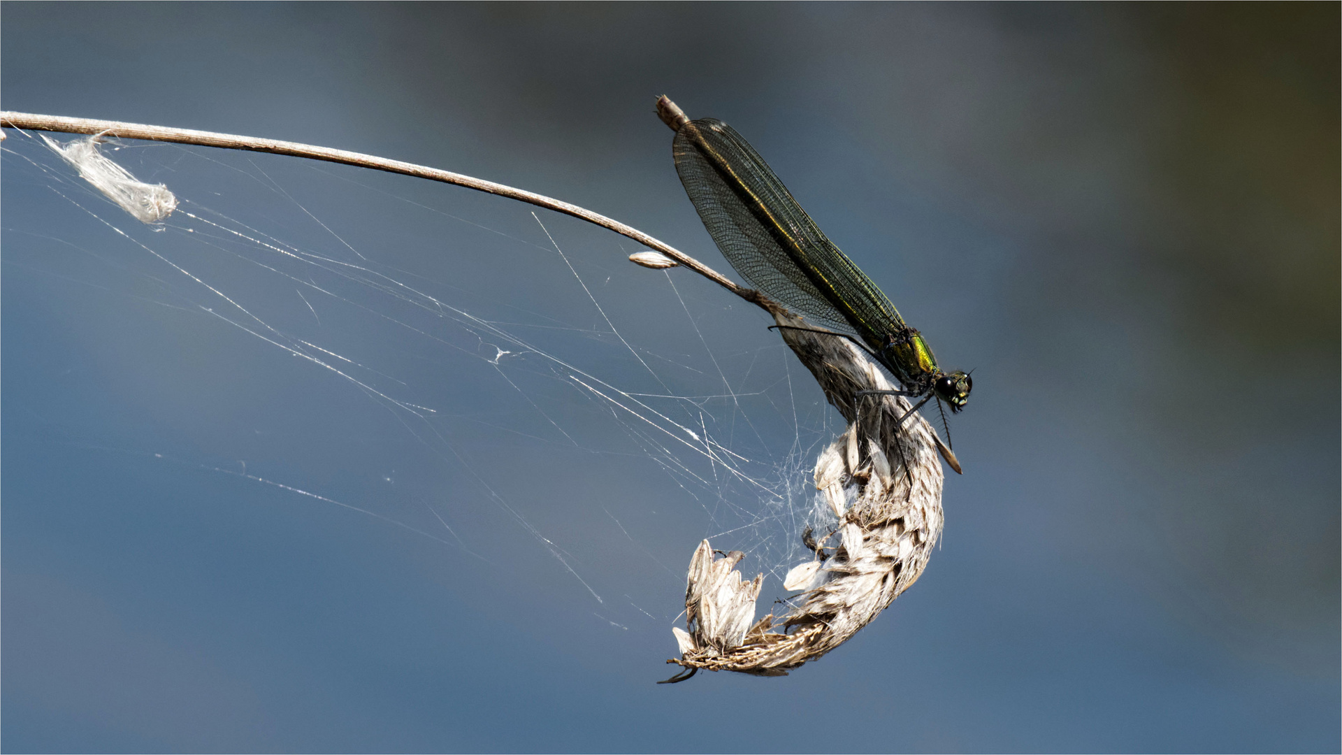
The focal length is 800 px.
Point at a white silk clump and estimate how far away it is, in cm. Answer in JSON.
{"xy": [116, 180], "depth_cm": 8.3}
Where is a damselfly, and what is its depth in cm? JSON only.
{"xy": [797, 256], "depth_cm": 8.7}
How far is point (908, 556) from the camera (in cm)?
8.1
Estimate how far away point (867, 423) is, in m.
0.08
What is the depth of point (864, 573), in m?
0.08
